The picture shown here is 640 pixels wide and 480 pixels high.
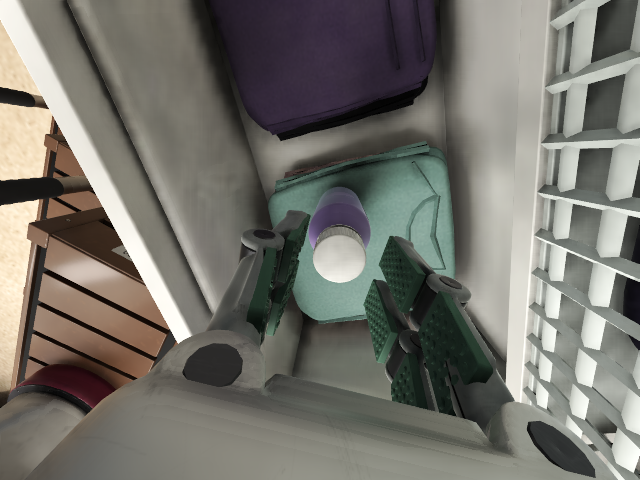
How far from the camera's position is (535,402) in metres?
0.160

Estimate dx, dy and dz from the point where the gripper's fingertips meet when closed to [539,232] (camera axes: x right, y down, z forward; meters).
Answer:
(0.111, -0.024, 0.001)

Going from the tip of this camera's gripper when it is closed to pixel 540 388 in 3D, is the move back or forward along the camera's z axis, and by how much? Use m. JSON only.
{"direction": "forward", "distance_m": 0.025}

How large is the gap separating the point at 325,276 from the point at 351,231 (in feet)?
0.110

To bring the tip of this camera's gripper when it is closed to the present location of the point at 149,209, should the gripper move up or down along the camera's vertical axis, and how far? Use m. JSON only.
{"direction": "up", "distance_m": 0.041}

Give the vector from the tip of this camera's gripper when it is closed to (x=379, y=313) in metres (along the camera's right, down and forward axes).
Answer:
(0.021, 0.019, -0.006)

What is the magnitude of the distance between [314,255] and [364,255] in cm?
3.1

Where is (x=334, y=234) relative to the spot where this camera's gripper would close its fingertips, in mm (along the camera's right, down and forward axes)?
(-2, -23, 14)

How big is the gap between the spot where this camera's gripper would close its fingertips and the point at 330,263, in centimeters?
2.1

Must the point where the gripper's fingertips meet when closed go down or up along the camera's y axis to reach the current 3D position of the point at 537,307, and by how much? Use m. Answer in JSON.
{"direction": "down", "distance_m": 0.022}

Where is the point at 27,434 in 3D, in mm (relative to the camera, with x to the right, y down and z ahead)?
(-433, 288, 343)

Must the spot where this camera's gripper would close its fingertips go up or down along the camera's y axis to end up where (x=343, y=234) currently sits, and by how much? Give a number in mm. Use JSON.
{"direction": "up", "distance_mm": 23}

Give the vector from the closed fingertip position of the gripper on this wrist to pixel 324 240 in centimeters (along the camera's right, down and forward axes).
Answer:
(-0.8, -1.9, 1.5)

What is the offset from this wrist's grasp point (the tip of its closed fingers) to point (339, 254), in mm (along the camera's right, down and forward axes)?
(2, -11, 17)

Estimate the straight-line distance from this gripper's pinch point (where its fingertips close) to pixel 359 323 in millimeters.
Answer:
309

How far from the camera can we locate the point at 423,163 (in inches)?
10.24

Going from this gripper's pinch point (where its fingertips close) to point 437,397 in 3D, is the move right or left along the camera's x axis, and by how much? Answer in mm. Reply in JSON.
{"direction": "right", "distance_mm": 22}

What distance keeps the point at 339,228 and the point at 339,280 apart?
3.4 centimetres

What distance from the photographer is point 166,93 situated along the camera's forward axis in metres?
0.188

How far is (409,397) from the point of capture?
0.078m
